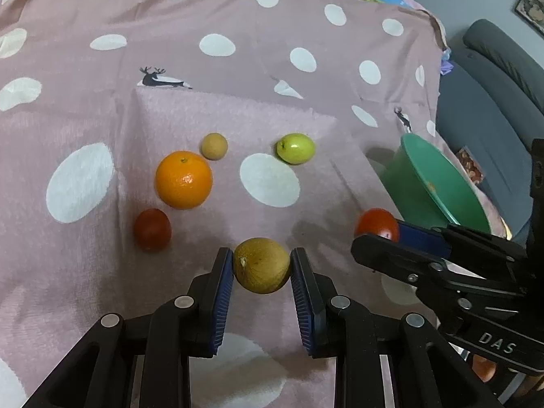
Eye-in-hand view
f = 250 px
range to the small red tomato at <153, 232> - 15.4 cm
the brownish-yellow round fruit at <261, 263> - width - 2.6 cm
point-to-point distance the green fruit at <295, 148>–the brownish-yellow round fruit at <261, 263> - 18.4 cm
